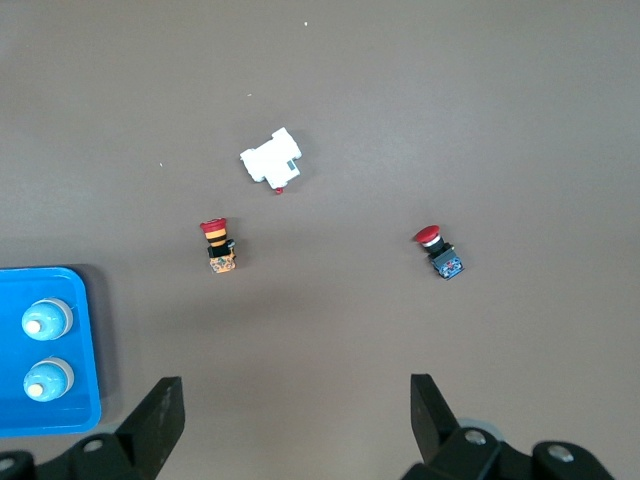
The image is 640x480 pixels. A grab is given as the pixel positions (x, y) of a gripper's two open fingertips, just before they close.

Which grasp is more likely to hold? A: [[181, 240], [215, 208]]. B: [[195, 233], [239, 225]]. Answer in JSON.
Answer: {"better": "B", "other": "slips"}

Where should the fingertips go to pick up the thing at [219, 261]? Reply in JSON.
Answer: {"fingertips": [[204, 248], [241, 240]]}

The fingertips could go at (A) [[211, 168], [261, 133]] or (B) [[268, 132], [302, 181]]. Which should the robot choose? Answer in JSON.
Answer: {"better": "B", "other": "slips"}

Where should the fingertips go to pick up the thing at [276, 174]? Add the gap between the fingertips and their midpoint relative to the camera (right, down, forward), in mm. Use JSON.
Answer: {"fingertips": [[264, 187], [295, 133]], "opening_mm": 90, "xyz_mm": [-62, -118, 565]}

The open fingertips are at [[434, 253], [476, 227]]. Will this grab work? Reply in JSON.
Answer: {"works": false, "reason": "finger_hits_object"}

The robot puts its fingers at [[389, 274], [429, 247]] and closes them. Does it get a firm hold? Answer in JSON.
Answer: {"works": false, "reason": "finger_hits_object"}

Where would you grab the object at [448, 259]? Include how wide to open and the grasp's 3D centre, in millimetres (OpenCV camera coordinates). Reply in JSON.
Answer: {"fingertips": [[421, 261], [453, 241]], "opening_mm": 57, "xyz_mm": [174, 15, 584]}

